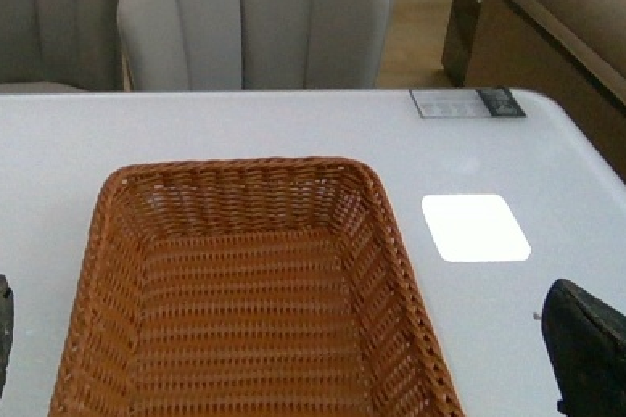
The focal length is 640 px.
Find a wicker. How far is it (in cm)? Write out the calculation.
Pixel: (255, 379)
Endpoints: (65, 344), (436, 344)
Span in pixels = 436 - 65 = 371 px
Real span ~ 24.0 cm
Depth = focal length * real span / span in pixels = 640 * 24.0 / 371 = 41.4 cm
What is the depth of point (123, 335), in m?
0.470
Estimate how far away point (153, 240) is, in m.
0.575
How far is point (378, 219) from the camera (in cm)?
51.1
